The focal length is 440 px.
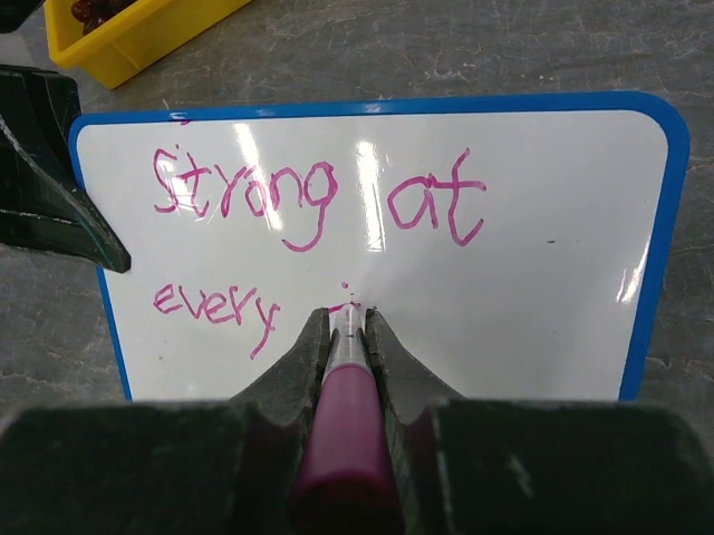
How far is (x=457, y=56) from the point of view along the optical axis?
0.358 m

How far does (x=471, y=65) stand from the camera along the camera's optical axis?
1.153ft

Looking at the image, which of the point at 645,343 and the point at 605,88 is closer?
the point at 645,343

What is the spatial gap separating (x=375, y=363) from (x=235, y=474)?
66 millimetres

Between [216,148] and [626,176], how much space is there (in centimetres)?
17.6

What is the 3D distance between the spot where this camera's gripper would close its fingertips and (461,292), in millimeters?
61

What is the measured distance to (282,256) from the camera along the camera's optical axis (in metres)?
0.217

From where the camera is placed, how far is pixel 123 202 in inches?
9.80

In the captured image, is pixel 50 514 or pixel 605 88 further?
pixel 605 88

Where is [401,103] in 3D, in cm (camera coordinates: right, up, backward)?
(1.8, 6.6, -17.3)

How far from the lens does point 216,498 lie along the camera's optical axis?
0.033 metres

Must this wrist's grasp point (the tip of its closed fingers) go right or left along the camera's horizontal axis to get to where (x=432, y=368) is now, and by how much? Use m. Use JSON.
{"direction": "right", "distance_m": 0.038}

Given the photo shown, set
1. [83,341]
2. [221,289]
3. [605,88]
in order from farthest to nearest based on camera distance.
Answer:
[83,341] → [605,88] → [221,289]

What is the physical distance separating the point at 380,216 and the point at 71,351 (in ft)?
1.100

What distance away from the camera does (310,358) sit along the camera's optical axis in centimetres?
10.2

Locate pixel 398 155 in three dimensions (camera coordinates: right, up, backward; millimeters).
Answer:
(18, 46, -179)

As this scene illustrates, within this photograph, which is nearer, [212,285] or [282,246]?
[282,246]

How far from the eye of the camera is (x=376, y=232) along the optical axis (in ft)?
0.635

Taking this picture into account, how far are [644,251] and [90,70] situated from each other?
1.711 ft

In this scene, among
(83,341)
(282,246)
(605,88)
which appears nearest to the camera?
(282,246)

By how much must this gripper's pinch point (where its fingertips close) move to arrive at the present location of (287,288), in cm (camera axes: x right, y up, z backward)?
(-3.2, 0.8, -7.3)

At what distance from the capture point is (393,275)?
196 mm

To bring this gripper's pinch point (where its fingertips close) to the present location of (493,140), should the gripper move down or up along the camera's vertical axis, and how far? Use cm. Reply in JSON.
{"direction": "up", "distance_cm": 6.6}

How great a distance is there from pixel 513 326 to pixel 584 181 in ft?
0.208

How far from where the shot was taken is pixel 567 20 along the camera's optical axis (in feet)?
1.110

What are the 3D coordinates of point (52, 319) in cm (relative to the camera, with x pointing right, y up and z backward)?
(-27.9, -4.7, -39.9)

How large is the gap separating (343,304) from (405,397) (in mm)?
133
